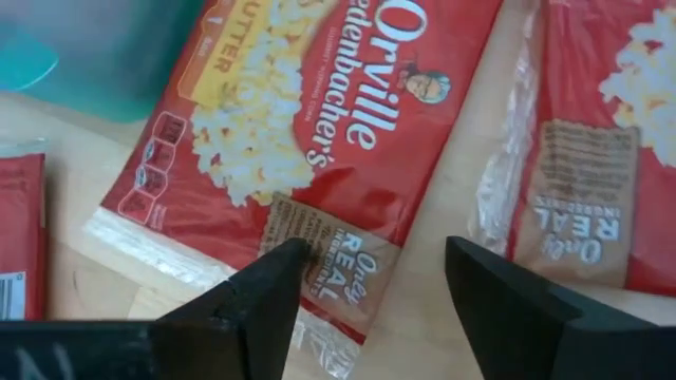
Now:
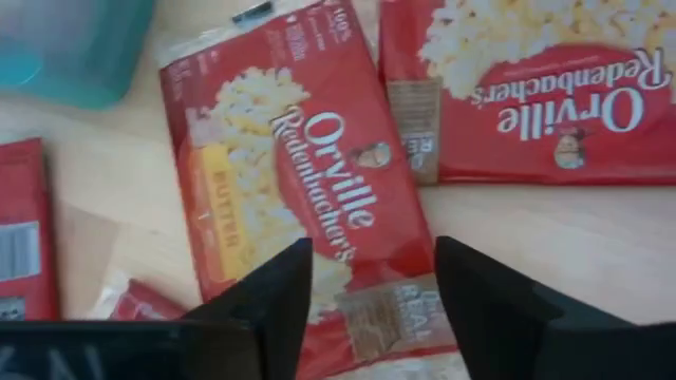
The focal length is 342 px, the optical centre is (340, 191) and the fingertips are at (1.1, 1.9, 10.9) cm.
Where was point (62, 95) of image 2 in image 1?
[75, 102]
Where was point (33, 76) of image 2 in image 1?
[42, 77]
